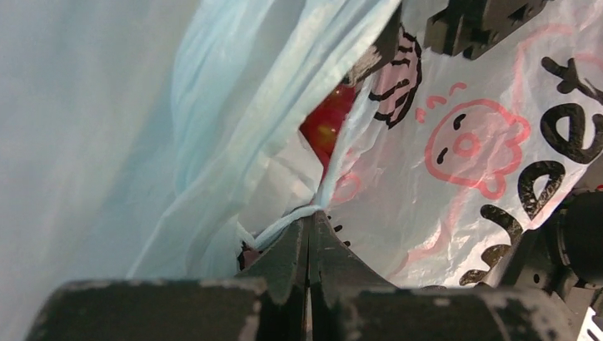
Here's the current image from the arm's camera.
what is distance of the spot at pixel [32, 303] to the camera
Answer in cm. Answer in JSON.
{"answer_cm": 13.9}

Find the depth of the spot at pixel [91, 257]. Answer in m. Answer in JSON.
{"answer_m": 0.147}

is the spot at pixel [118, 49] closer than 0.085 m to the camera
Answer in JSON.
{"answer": false}

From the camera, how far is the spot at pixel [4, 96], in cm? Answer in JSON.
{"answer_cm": 14.5}

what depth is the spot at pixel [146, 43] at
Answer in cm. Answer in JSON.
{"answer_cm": 16.7}

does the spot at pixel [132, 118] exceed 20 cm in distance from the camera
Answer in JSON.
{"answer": false}

